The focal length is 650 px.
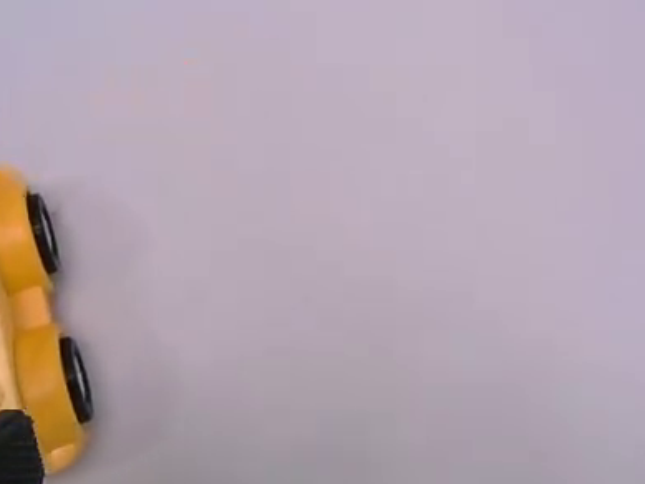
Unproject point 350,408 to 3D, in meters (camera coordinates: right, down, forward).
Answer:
(0.010, 0.058, 0.233)

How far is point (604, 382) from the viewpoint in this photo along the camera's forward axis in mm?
256

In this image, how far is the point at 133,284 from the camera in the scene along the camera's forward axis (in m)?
0.23

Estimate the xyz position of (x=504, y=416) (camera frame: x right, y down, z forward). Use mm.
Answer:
(68, 65, 244)

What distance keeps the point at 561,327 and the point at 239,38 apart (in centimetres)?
17.4

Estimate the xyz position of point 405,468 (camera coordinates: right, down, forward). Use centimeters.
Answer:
(2.9, 7.9, 23.1)

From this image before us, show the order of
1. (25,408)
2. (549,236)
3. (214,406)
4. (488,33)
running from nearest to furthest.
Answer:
1. (25,408)
2. (214,406)
3. (549,236)
4. (488,33)

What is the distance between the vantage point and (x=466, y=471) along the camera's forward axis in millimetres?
235

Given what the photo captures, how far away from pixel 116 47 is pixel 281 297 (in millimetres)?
116

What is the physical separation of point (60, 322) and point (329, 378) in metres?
0.09

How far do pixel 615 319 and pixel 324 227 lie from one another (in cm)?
12.6

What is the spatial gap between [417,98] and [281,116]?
5.9cm

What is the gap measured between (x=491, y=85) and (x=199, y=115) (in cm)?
12.7

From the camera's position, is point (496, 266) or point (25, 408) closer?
point (25, 408)

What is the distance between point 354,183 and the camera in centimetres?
25.5

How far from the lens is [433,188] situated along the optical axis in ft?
0.86

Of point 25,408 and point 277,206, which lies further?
point 277,206

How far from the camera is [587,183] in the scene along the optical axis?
278 mm

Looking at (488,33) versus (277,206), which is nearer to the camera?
(277,206)

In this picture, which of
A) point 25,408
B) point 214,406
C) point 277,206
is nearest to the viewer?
point 25,408

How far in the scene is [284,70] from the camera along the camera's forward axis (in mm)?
262

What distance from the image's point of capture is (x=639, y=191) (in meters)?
0.28

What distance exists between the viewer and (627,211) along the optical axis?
27.9 centimetres
